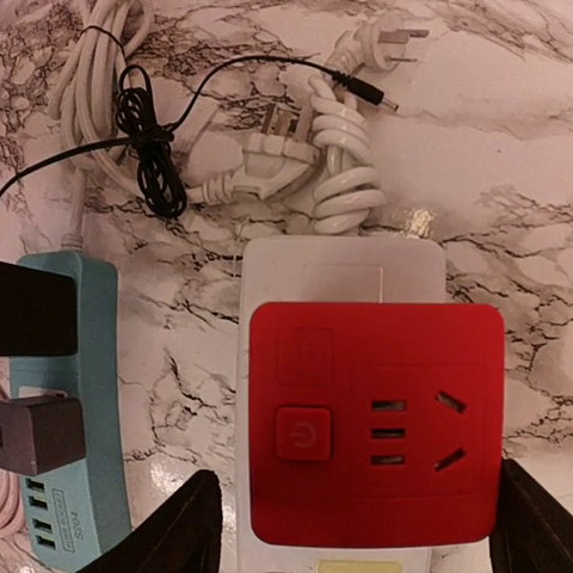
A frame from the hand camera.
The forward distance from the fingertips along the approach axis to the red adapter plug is 7 millimetres.
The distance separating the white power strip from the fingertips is 83 millimetres.
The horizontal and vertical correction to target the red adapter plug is 6 millimetres right and 26 millimetres up.
